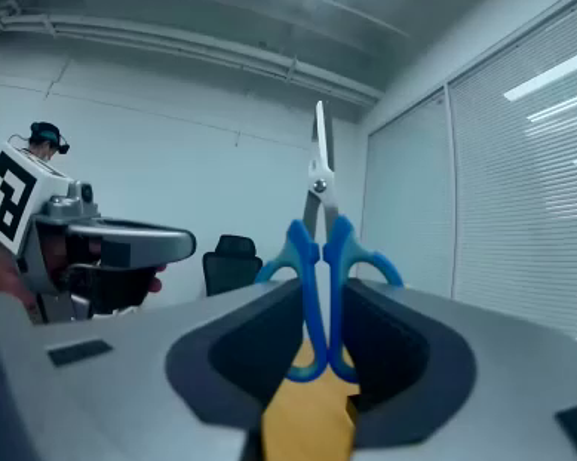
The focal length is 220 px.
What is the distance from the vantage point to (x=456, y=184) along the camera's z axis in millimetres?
1076

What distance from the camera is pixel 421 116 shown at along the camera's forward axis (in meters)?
1.353

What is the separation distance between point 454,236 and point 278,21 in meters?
2.735

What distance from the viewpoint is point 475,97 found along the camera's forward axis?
0.881m

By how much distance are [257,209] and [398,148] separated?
1419 millimetres

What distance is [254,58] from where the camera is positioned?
1674mm

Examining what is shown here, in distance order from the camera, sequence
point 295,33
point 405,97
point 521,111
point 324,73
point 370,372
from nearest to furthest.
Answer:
1. point 370,372
2. point 521,111
3. point 405,97
4. point 324,73
5. point 295,33

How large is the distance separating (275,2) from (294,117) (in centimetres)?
129.8

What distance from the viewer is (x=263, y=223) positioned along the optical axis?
220.5 centimetres

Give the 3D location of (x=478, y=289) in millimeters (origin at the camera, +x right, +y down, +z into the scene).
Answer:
(929, 358, 926)

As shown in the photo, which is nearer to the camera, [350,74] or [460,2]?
[460,2]

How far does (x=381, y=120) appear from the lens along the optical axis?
186.6cm

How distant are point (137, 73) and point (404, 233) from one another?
3097mm

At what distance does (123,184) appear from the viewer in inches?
76.69

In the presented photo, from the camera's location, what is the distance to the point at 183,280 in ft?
6.790

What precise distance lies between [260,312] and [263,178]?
219.1 centimetres

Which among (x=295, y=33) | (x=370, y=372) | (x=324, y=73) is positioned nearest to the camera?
(x=370, y=372)

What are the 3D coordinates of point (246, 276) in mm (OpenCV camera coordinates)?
(-346, 388, 1933)

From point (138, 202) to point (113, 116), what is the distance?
0.975 m

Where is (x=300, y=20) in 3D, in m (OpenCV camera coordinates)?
(0.059, -2.092, 1.620)

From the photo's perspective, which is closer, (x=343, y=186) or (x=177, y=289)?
(x=177, y=289)

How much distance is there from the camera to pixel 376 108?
1.975 m

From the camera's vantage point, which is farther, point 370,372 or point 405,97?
point 405,97
